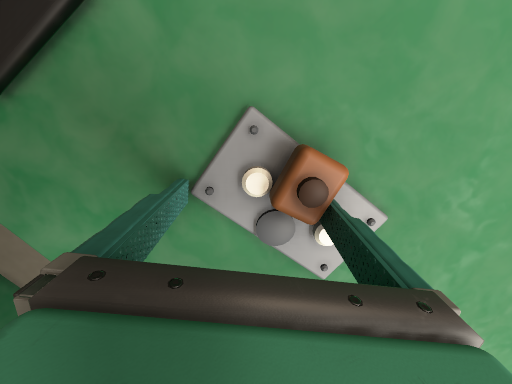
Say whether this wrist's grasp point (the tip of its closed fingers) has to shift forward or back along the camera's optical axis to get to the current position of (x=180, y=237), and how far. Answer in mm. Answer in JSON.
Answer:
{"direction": "forward", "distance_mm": 22}

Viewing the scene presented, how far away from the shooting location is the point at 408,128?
0.20m

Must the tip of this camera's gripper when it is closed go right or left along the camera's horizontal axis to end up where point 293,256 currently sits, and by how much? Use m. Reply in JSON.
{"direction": "right", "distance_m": 0.041}

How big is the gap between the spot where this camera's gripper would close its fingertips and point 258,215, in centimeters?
1.8

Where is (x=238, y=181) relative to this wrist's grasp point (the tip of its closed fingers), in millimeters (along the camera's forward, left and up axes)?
(-6, 16, 17)

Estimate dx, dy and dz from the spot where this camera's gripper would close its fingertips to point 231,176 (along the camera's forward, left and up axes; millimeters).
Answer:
(-7, 22, 22)

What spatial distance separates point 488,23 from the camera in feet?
0.56

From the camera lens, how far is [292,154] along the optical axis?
0.603ft

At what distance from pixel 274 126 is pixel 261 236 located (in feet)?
0.35

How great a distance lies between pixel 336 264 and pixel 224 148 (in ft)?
0.57

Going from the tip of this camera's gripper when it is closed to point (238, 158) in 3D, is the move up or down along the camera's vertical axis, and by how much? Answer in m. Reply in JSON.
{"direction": "up", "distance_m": 0.038}

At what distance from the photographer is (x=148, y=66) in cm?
17.6

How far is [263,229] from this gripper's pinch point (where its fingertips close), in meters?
0.03

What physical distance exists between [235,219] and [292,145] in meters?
0.09

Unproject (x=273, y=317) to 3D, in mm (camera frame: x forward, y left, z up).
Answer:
(61, -5, -35)

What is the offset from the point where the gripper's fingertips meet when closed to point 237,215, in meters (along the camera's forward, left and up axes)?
(0.006, 0.018, -0.016)

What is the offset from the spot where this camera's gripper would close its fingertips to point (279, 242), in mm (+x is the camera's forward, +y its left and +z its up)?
(10, -25, -44)

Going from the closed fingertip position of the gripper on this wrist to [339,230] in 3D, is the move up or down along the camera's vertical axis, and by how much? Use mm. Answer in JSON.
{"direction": "down", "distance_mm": 22}

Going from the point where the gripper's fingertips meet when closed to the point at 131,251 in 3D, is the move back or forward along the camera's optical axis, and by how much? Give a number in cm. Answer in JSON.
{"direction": "back", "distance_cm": 9.9}

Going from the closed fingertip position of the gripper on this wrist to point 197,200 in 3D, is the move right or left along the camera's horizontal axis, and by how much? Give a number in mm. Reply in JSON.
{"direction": "left", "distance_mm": 58}
